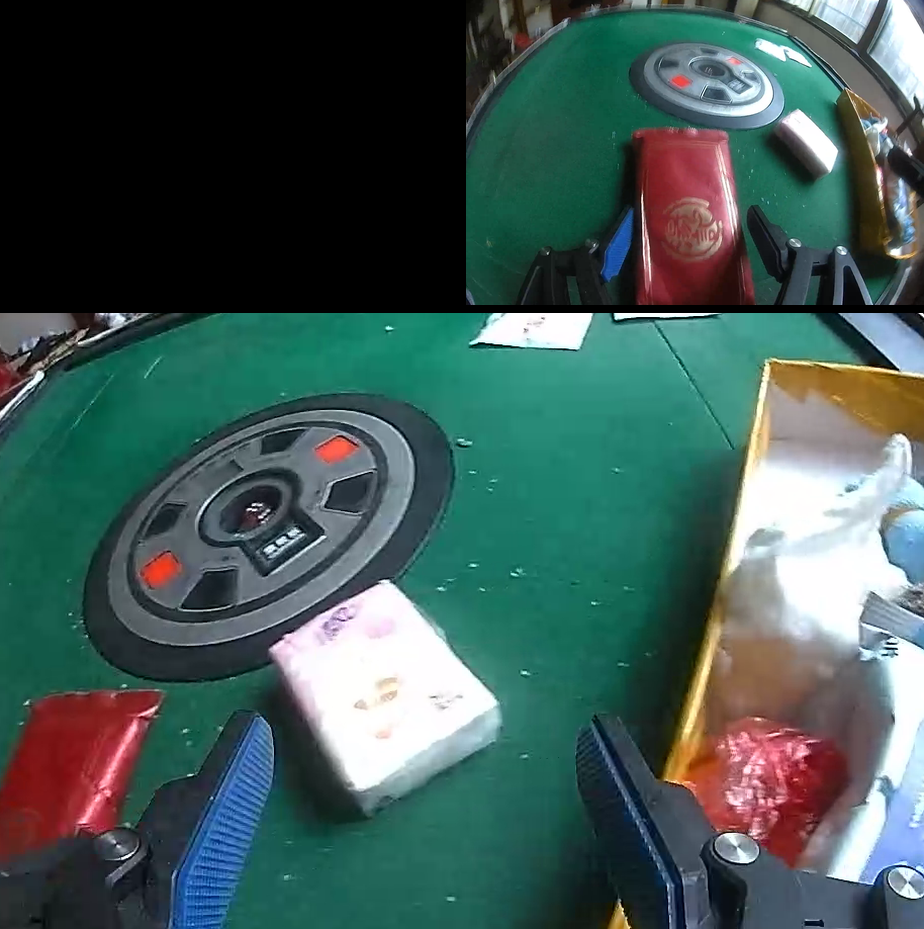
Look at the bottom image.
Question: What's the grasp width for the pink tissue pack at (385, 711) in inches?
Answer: 2.2

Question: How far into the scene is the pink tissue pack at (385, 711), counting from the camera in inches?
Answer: 7.9

